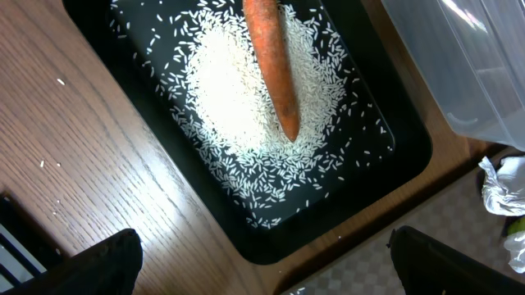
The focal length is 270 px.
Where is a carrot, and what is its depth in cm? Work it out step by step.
Position in the image: (263, 31)
Opposite edges: (262, 72), (290, 66)
Span in pixels = sqrt((290 - 262)**2 + (72 - 66)**2) = 29 px
Real span ~ 2.4 cm
Distance from the camera = focal length * real span / span in pixels = 270 * 2.4 / 29 = 22.3 cm
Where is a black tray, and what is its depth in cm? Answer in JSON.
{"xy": [263, 245], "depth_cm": 25.1}
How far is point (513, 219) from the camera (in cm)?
27.9
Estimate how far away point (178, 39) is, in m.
0.23
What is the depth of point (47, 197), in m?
0.25
